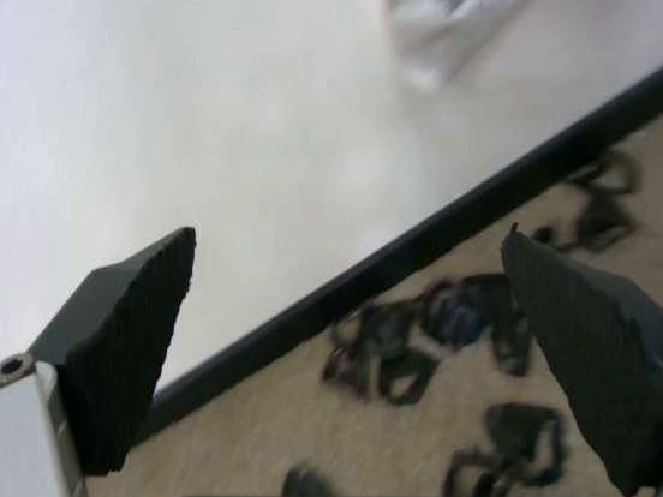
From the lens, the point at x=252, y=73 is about 34 centimeters away.
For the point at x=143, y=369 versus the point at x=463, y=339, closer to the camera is the point at x=143, y=369.
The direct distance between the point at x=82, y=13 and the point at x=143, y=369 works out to 28 centimeters.
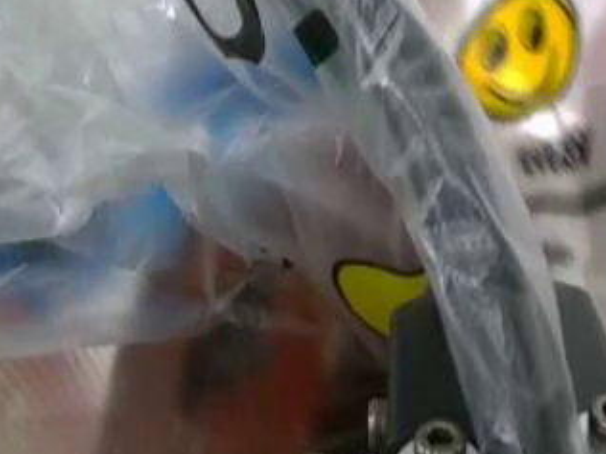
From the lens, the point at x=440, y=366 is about 10 centimeters away.
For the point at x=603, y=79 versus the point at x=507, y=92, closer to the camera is the point at x=603, y=79.
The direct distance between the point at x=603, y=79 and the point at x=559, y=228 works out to 9 centimeters.
